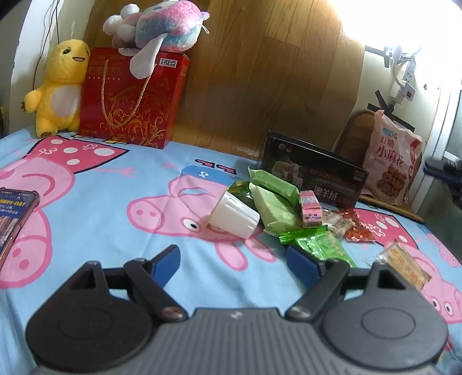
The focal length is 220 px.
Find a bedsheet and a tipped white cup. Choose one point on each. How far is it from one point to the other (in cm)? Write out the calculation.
Bedsheet: at (101, 202), depth ≈ 20.0 cm
Tipped white cup: at (234, 215), depth ≈ 20.4 cm
Offset in the image plane ≈ 14.5 cm
Depth offset = 20.4 − 20.0 = 0.4 cm
Distance = √(offset in the image plane² + depth offset²) = √(14.5² + 0.4²) = 14.5 cm
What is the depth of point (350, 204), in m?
0.37
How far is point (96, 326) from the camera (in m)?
0.04
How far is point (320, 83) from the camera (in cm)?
43.3
